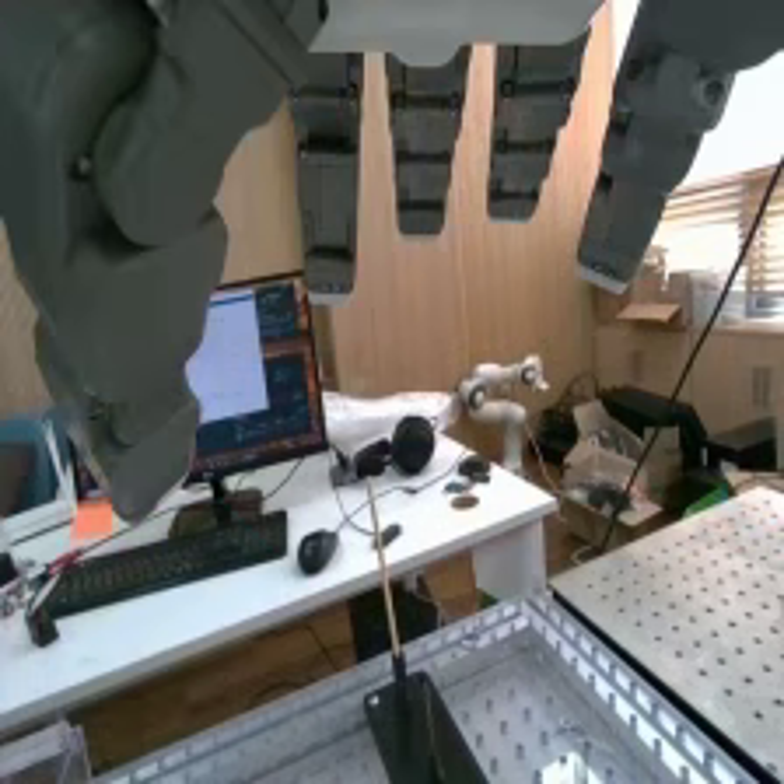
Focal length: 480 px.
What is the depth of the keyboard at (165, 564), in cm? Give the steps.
Actual size ~ 43.0 cm
Edges: (51, 593), (285, 535)
Size in pixels = sqrt((285 - 51)**2 + (593 - 535)**2) = 241 px
Distance = focal length * actual size / size in pixels = 480 * 43.0 / 241 = 85.6 cm
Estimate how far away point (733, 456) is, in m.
2.070
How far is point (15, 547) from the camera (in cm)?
112.3
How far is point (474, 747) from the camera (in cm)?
40.9
